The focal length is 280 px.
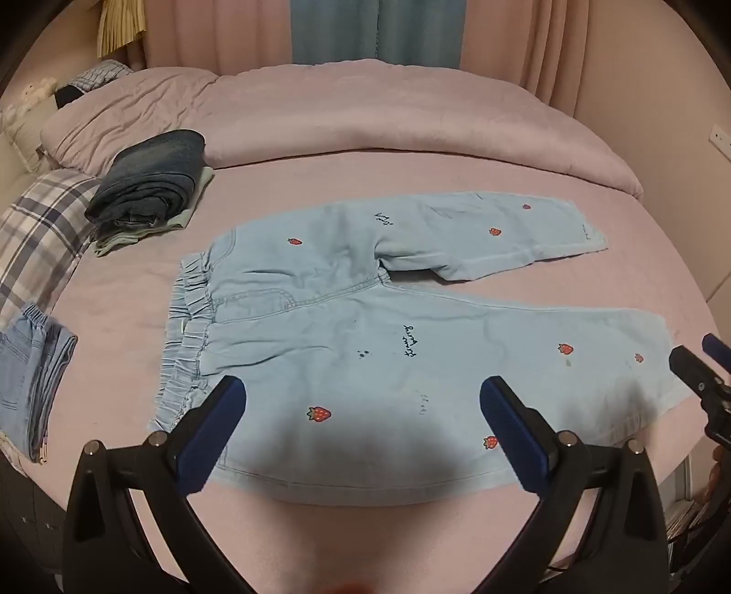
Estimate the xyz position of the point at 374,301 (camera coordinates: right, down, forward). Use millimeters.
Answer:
(8, 3, 286)

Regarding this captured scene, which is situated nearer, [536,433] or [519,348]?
[536,433]

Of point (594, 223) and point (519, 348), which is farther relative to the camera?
point (594, 223)

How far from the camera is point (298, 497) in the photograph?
0.574ft

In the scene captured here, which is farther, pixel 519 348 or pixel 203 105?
pixel 203 105

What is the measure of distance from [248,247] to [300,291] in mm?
104

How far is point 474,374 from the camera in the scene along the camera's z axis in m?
0.24

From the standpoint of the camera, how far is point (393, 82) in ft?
2.28

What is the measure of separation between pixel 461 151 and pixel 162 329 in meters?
0.61

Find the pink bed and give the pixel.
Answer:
(114, 320)

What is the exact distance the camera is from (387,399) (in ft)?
0.75

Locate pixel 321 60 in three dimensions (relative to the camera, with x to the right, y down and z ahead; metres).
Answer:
(-0.193, -1.015, 0.865)

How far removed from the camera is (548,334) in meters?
0.27

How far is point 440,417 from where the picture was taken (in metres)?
0.22

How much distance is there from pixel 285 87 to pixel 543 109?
0.92 meters

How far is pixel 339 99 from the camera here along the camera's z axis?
55.0 cm

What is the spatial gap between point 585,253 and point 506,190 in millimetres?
187

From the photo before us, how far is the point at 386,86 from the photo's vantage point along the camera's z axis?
65.7 centimetres
